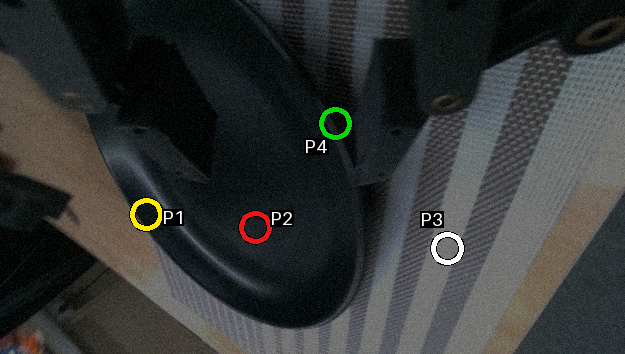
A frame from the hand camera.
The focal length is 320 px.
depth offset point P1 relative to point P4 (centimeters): 15.1
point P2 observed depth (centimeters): 20.7
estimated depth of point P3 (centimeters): 14.0
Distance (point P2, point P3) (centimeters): 11.7
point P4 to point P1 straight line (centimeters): 20.7
